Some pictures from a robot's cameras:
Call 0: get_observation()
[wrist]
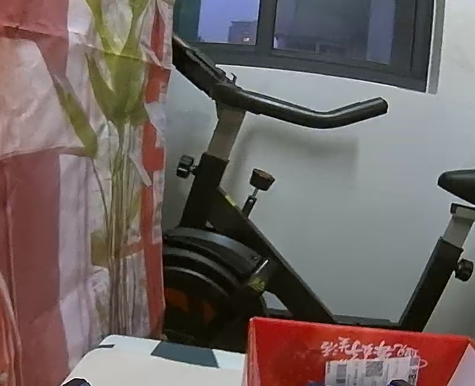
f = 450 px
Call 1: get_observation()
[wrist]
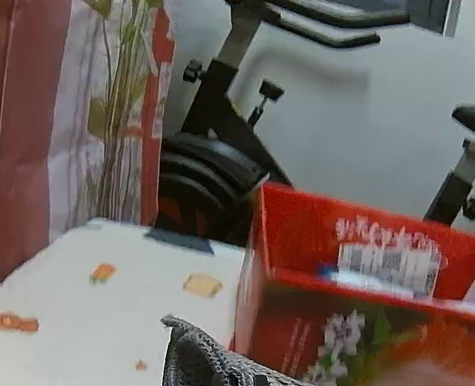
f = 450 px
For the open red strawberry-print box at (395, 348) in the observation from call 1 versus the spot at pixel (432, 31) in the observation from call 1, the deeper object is the spot at pixel (432, 31) in the observation from call 1.
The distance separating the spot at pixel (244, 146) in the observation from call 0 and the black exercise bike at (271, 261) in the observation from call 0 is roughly 39.5 centimetres.
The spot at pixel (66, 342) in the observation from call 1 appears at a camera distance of 36.2 centimetres.
